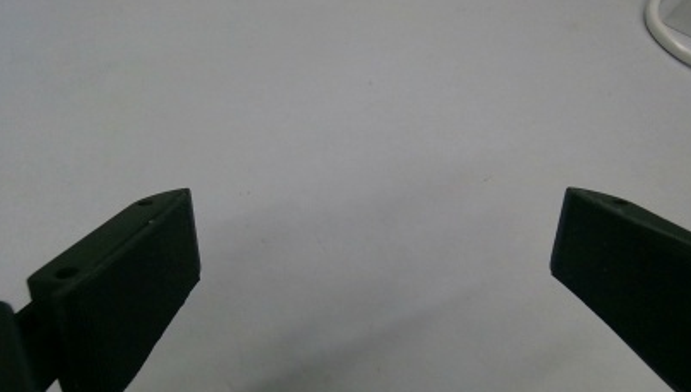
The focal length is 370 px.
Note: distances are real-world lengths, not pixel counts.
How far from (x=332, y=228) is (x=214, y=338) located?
0.211 ft

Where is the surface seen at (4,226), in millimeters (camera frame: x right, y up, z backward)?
(-138, -13, -151)

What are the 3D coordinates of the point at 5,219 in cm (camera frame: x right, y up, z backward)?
(-13.9, -1.0, -15.3)

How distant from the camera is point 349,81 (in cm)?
20.7

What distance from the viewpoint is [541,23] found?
25.2 cm

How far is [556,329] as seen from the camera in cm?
15.1

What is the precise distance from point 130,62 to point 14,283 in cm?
12.4

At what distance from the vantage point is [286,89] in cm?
20.2

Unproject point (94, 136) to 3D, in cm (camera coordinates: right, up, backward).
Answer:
(-12.0, 2.9, -17.8)

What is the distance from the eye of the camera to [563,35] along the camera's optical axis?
24.6 centimetres

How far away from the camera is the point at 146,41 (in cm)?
21.4

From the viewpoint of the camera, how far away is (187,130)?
185 mm

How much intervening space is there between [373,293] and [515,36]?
19.5cm

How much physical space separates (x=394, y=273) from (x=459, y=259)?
3.1cm

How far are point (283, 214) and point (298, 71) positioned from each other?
8.9cm

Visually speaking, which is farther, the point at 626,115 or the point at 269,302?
the point at 626,115

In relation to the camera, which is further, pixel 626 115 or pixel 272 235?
pixel 626 115

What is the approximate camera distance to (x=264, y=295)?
148mm

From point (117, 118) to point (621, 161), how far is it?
25.8cm

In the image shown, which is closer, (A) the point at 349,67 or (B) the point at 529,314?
(B) the point at 529,314

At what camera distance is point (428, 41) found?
0.748 feet
